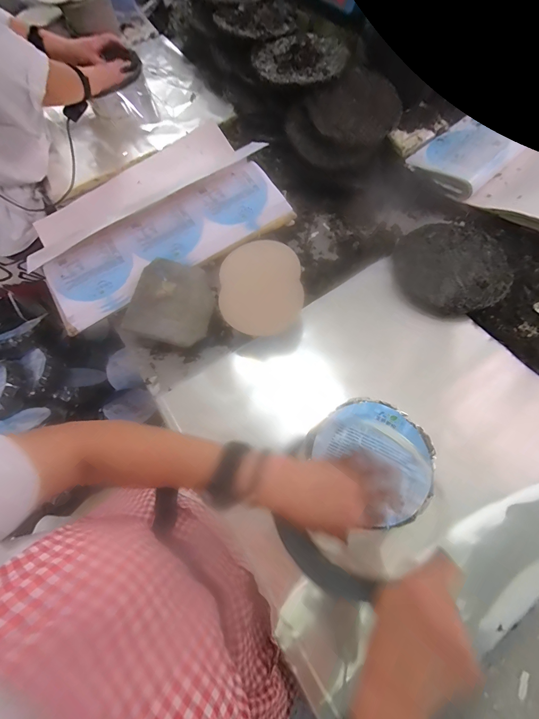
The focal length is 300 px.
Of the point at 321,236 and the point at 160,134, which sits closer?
the point at 321,236

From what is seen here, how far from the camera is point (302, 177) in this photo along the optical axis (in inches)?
27.18

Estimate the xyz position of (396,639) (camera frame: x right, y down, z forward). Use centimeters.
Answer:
(10.5, 23.1, 25.1)

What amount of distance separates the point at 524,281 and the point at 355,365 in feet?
1.12

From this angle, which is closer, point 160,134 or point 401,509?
point 401,509

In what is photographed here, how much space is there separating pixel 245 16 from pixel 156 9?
50.7 cm

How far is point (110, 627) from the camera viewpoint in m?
0.17

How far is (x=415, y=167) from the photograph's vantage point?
0.66 metres

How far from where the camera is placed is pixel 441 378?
51.1 cm

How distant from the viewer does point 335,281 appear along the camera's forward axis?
598mm

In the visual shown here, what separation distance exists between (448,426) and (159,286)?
54.7 centimetres

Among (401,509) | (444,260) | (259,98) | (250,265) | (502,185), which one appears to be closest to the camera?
(401,509)

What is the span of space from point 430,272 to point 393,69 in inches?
22.87

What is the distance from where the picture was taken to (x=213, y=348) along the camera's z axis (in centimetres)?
55.5

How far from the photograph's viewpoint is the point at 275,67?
0.65 metres

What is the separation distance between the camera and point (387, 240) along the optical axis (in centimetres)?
62.0

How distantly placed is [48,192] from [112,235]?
0.31 m

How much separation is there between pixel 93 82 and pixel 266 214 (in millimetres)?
609

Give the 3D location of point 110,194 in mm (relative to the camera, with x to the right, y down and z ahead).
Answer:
(-364, -378, 696)

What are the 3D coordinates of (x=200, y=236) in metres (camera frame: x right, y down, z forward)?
(-0.137, -0.244, 0.606)

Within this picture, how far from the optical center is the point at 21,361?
2.919ft

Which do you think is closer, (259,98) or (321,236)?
(321,236)

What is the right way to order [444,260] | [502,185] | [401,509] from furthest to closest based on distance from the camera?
[502,185]
[444,260]
[401,509]
